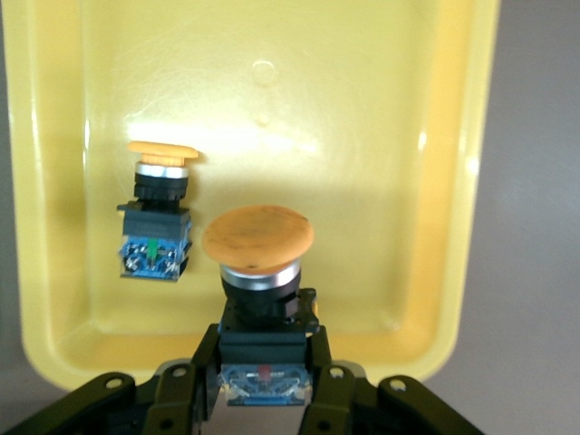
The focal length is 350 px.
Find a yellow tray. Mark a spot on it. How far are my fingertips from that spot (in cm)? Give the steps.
Where the fingertips would meet: pixel (269, 346), depth ≈ 16.4 cm
Yellow tray: pixel (337, 112), depth ≈ 22.8 cm
Ahead = object depth - fingertip depth = 22.8 - 16.4 = 6.4 cm
Right of the fingertips ≈ 4.0 cm
Down from the fingertips ≈ -12.9 cm
Distance = sqrt(ahead^2 + right^2 + down^2) = sqrt(6.4^2 + 4.0^2 + (-12.9)^2) = 14.9 cm
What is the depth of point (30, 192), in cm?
18.8
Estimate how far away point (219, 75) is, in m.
0.216
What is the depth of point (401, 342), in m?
0.247
